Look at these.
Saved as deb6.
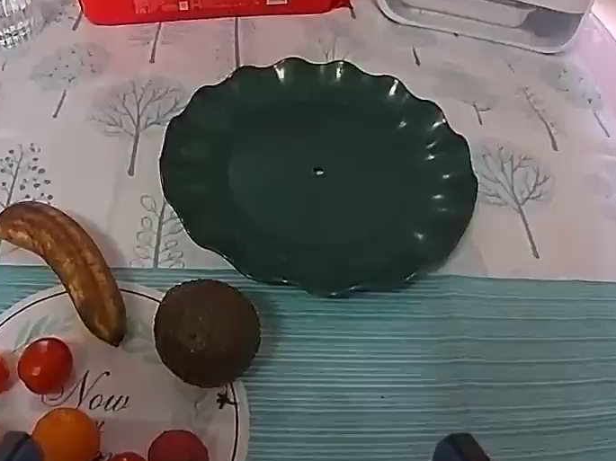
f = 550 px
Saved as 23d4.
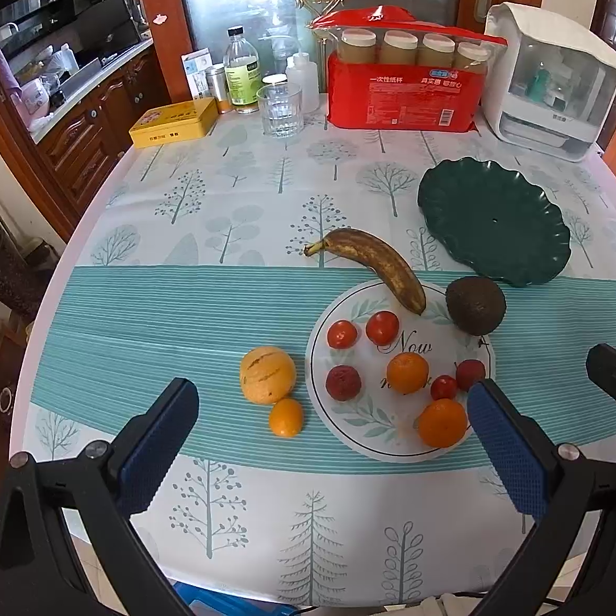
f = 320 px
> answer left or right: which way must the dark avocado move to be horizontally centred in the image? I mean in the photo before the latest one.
right
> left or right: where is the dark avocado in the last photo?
right
